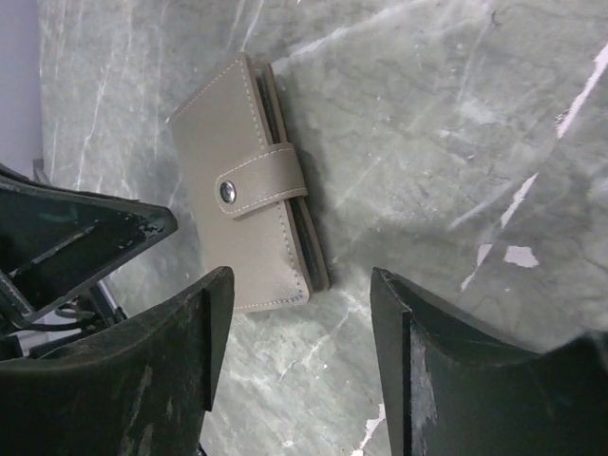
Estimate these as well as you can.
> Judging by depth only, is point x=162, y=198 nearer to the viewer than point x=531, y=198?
Nope.
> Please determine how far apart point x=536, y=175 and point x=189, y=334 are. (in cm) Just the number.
9.9
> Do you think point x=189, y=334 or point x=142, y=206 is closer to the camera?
point x=189, y=334
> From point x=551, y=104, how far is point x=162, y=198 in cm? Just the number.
23.9
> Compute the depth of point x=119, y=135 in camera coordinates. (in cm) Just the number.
32.1
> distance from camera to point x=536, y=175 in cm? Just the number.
10.8
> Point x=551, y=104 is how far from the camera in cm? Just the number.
10.3
